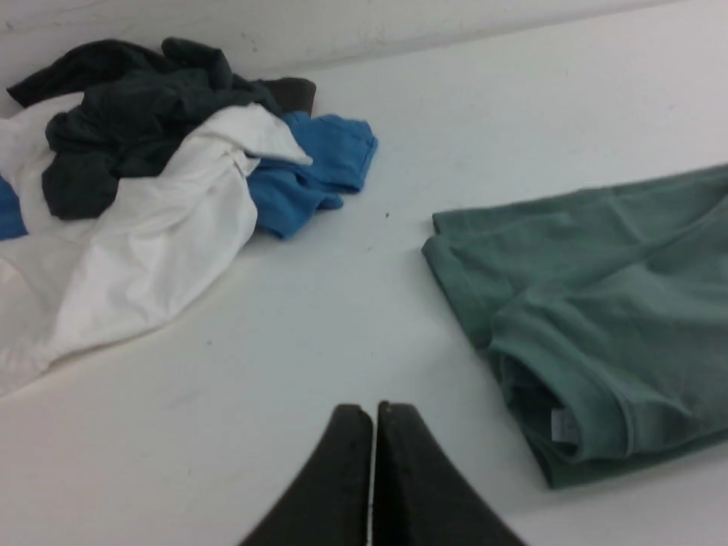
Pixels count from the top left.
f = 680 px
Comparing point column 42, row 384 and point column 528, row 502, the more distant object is point column 42, row 384.
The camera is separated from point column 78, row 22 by 738 mm.
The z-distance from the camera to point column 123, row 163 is 550 mm.
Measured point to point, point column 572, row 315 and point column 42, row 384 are 344 mm apart.
